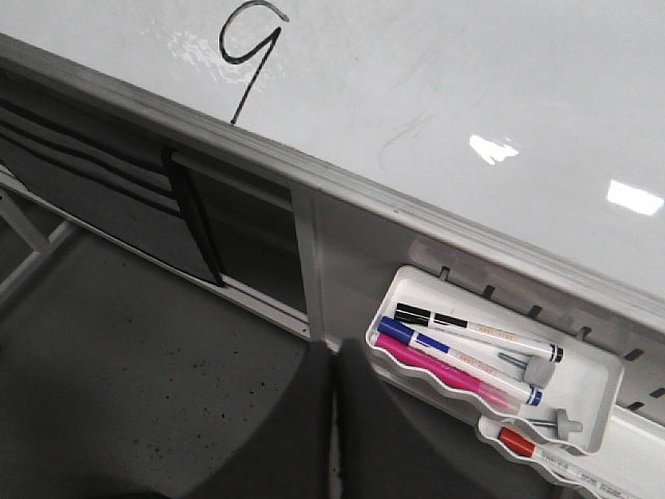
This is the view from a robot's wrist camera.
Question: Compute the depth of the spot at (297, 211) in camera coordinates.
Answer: 46.1 cm.

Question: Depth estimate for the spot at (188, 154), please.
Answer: 49.9 cm.

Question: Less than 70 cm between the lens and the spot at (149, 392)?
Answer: Nope.

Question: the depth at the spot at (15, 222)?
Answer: 107.9 cm.

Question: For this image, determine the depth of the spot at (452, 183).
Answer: 31.4 cm.

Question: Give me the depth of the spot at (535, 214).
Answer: 30.0 cm.

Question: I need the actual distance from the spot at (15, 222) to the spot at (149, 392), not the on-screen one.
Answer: 45.4 cm.

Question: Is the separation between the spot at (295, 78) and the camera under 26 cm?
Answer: Nope.

